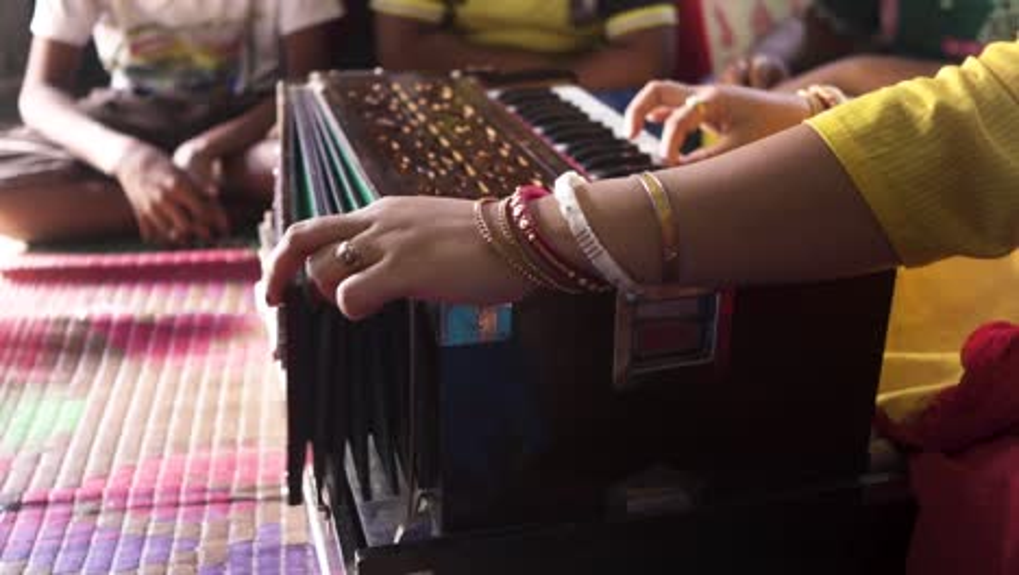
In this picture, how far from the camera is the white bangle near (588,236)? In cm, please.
89.6cm
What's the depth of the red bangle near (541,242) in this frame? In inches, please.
35.3in
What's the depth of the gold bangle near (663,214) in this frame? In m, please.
0.901m
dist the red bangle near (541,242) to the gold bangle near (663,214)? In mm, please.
64mm
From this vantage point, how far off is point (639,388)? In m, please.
0.999m
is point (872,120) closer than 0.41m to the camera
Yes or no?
no
